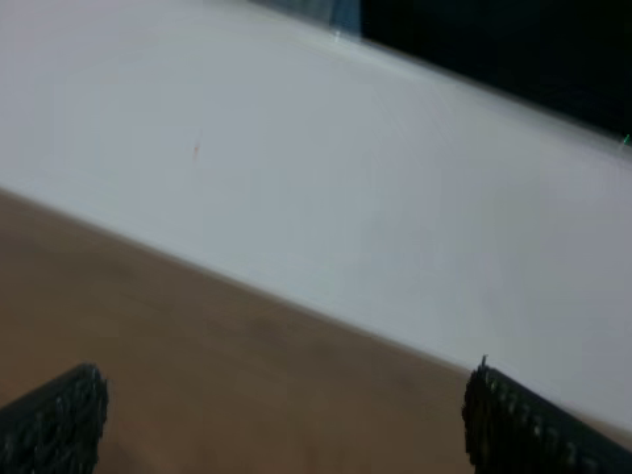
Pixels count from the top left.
At what distance from the camera does the surface at column 352, row 419 appear? Round it.
46 centimeters

Could you estimate how far the surface at column 627, row 412 is from the camera? Round it.
68 centimeters

Along the viewing direction, how far away is the surface at column 162, row 217? Round it.
64 centimeters

